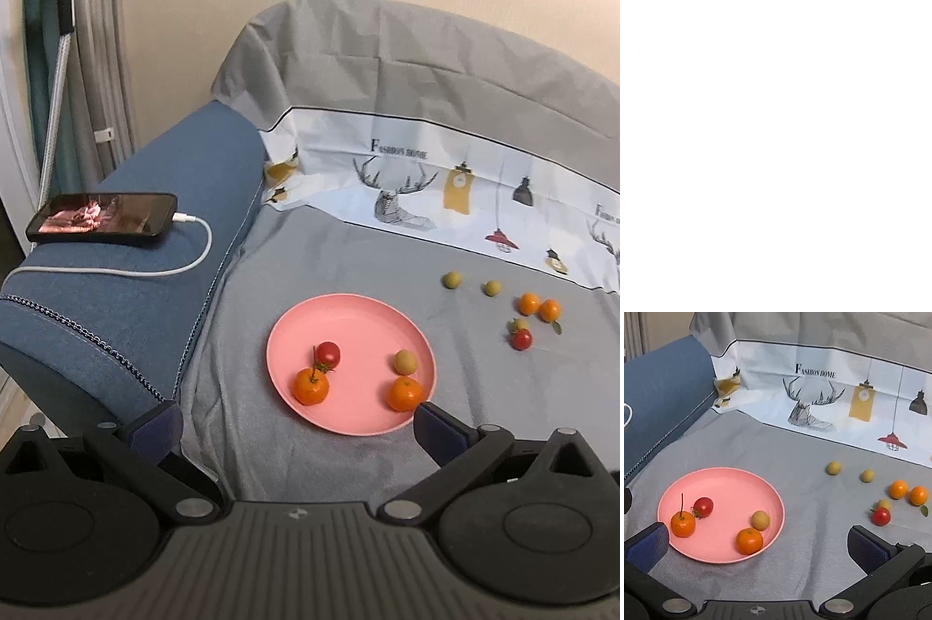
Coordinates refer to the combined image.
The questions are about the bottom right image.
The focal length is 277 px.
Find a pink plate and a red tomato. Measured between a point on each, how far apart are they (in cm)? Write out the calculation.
Pink plate: at (725, 484), depth: about 49.4 cm
Red tomato: at (703, 506), depth: about 42.7 cm
Offset across the image: about 4.0 cm
Depth offset = 49.4 - 42.7 = 6.7 cm
Total distance = sqrt(offset across the image^2 + depth offset^2) = sqrt(4.0^2 + 6.7^2) = 7.8 cm
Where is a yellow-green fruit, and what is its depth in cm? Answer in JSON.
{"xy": [759, 520], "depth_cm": 42.2}
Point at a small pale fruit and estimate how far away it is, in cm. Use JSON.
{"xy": [883, 504], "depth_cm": 45.5}
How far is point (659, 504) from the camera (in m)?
0.42
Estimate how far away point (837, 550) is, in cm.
39.9
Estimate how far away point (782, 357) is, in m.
0.76
